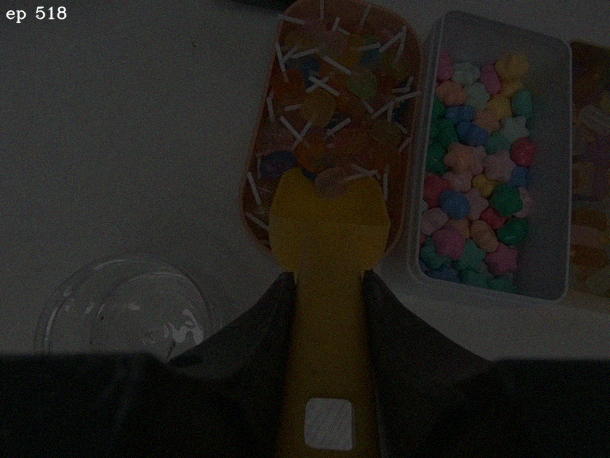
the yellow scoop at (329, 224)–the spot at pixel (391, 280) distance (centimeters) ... 12.2
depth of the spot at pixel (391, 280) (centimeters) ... 26.8
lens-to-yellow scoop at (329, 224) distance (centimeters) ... 16.1
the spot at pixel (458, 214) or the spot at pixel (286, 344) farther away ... spot at pixel (458, 214)
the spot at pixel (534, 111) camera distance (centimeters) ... 30.2
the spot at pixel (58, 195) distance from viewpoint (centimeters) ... 27.7
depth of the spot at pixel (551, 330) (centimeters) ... 28.8
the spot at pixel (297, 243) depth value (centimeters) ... 16.5
